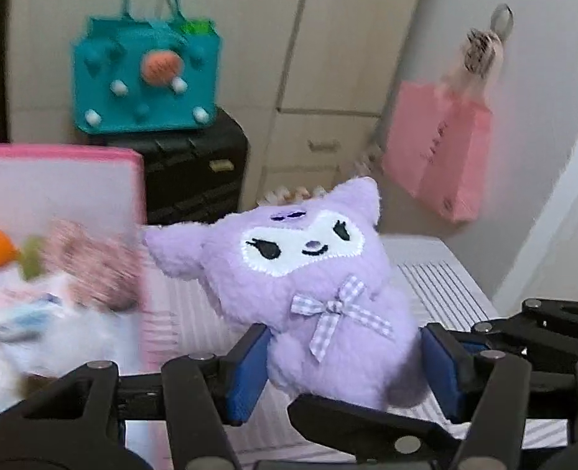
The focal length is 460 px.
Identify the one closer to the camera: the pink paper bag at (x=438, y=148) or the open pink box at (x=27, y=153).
the open pink box
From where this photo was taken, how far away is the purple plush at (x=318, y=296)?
about 172 millimeters
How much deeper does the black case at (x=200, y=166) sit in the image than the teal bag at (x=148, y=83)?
about 149 millimeters
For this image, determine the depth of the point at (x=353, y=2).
about 1099 millimeters
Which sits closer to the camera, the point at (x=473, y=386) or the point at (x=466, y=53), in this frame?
the point at (x=473, y=386)
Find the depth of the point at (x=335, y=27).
about 1130 millimeters
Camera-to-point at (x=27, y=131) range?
about 967 millimeters
